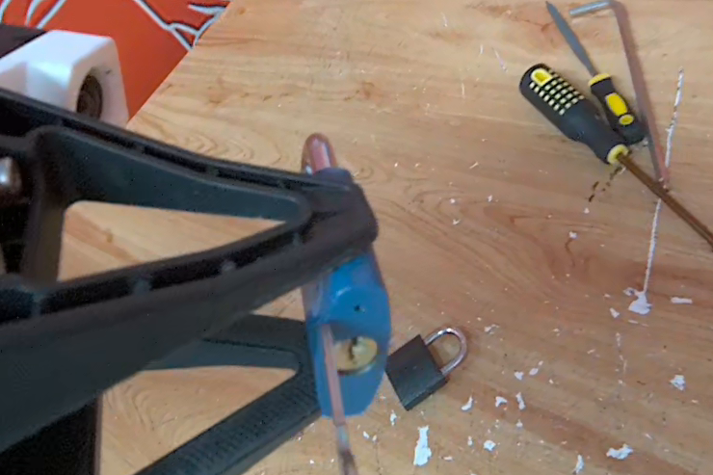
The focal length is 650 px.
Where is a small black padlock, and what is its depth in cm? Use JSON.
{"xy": [418, 372], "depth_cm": 37.2}
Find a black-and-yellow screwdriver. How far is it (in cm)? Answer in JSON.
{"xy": [547, 87], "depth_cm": 45.2}
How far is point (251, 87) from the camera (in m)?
0.664
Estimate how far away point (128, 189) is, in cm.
13.0
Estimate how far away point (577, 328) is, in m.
0.364
